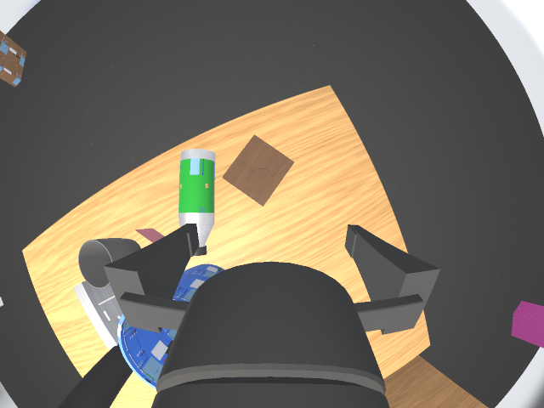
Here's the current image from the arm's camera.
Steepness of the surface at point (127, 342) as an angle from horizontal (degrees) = 90
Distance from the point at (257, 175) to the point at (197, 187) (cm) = 10.5
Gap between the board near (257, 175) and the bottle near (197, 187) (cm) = 1.4
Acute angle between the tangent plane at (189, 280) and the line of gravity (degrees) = 1
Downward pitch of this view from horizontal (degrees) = 85
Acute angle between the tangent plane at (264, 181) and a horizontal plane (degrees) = 0
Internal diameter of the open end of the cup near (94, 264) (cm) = 6.9
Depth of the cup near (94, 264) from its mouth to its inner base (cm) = 10.5
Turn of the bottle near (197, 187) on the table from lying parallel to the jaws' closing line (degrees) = 89
